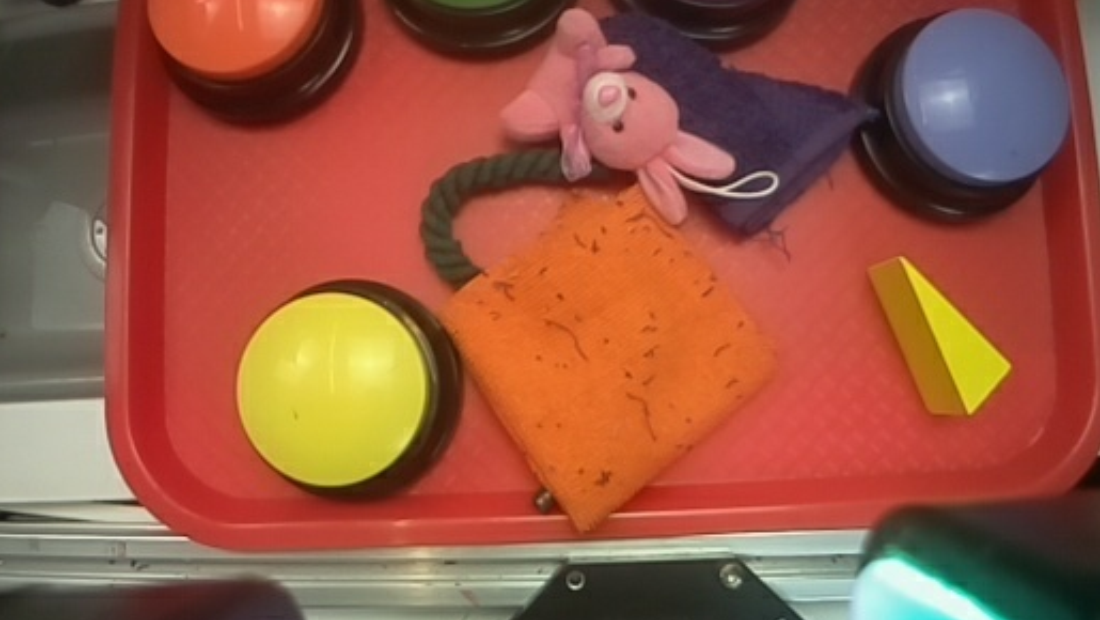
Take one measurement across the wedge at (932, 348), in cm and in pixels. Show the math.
True span ≈ 6.5 cm
Edges: (869, 283), (984, 401)
Apparent span = sqrt((984 - 869)^2 + (401 - 283)^2) = 165 px
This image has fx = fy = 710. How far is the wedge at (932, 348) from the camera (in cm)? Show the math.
Depth = focal length * true span / apparent span = 710 * 6.5 / 165 = 28.0 cm
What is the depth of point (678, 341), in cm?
27.4
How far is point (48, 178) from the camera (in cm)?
29.6
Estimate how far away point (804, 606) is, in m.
0.286
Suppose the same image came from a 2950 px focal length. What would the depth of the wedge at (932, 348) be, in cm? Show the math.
Depth = focal length * true span / apparent span = 2950 * 6.5 / 165 = 116.2 cm
